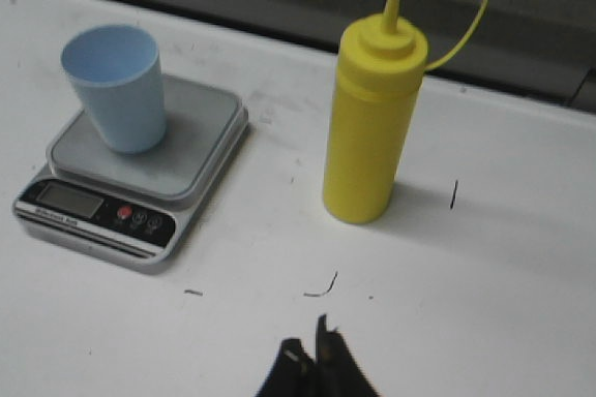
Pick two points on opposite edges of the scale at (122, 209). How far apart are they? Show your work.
Actual size ~ 15.0 cm
Opposite edges: (67, 125), (202, 206)
Size in the image = sqrt((202 - 67)**2 + (206 - 125)**2) = 157 px
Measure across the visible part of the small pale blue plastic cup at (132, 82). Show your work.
Actual size ~ 6.8 cm
Opposite edges: (83, 106), (159, 69)
Size in the image = sqrt((159 - 83)**2 + (106 - 69)**2) = 85 px
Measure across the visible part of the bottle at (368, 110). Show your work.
Actual size ~ 5.7 cm
Opposite edges: (332, 104), (409, 117)
Size in the image = sqrt((409 - 332)**2 + (117 - 104)**2) = 78 px
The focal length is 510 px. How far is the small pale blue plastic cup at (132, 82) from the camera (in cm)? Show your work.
Depth = focal length * actual size / size in the image = 510 * 6.8 / 85 = 40.8 cm
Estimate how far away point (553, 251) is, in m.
0.46
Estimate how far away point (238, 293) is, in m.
0.42
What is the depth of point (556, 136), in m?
0.55
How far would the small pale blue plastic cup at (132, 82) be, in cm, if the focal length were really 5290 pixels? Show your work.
Depth = focal length * actual size / size in the image = 5290 * 6.8 / 85 = 423.2 cm
